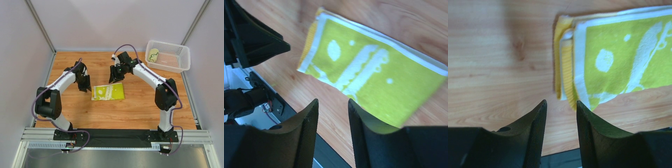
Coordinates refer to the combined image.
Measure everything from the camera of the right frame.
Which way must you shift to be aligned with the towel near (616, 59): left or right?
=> right
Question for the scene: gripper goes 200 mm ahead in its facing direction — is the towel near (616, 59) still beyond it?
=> nope
